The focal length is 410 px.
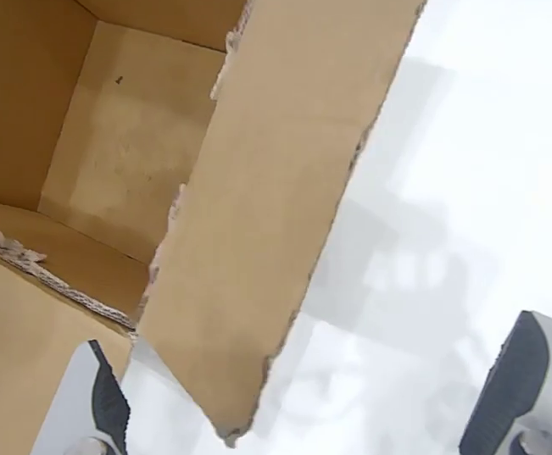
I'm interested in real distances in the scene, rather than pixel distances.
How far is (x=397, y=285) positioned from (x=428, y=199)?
7.6cm

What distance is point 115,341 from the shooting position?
0.771 ft

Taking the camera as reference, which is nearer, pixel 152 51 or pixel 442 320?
pixel 442 320

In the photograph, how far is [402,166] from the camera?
35.0cm

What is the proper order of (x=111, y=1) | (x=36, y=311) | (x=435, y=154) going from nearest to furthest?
1. (x=36, y=311)
2. (x=435, y=154)
3. (x=111, y=1)

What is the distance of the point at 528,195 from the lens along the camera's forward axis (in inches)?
12.08

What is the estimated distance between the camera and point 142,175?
440mm

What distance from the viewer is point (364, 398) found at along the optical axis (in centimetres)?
33.3

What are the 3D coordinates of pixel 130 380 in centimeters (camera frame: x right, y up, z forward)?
(-15.4, -16.0, 42.9)

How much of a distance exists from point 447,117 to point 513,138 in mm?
55

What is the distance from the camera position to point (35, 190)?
0.491 metres

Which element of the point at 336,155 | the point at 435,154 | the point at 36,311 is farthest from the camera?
the point at 435,154

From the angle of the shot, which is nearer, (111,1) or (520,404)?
(520,404)

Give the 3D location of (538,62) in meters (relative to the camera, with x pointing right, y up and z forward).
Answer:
(0.206, 0.132, 0.321)

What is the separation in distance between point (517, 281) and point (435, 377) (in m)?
0.101

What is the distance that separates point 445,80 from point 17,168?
0.434 meters

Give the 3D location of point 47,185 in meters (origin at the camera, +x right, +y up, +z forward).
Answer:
(-0.252, 0.042, 0.491)

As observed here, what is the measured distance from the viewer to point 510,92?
32.6cm

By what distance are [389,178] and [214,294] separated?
0.211m

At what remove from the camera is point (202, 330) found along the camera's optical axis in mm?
199

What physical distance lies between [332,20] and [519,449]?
0.180 metres

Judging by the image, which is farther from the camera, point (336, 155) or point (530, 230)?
point (530, 230)

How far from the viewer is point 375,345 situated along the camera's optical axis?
0.336 m
